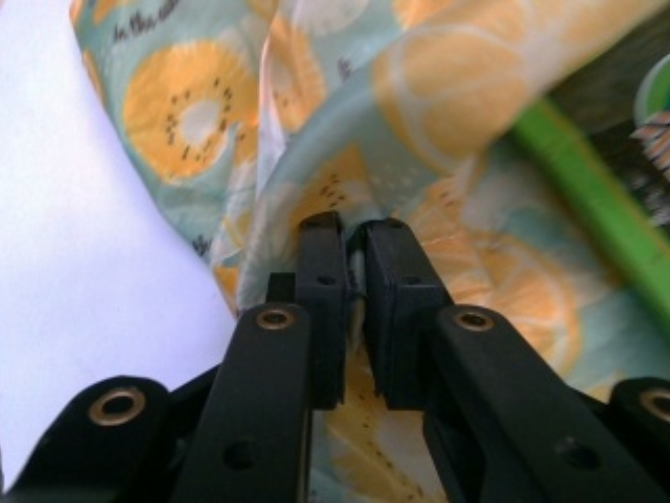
[request] Next: the spot at pixel (442,30) or the spot at pixel (126,380), which is closer to the camera? Tell me briefly.
[reply] That's the spot at pixel (126,380).
[request] How far does the camera sit from the spot at pixel (254,84)? Tell me briefly.
[reply] Depth: 13 centimetres.
[request] How far away does the spot at pixel (304,302) sit from the point where this was shot? Tell me briefly.
[reply] Around 8 centimetres.
[request] Give me the depth of the spot at pixel (168,275). Tell me briefly.
[reply] 14 centimetres, roughly.
[request] What's the camera's distance to the spot at pixel (365,193)? Tell me briefly.
[reply] I'd estimate 10 centimetres.
[request] does the camera sit more than 7.4 centimetres from the spot at pixel (17,172)
[reply] yes
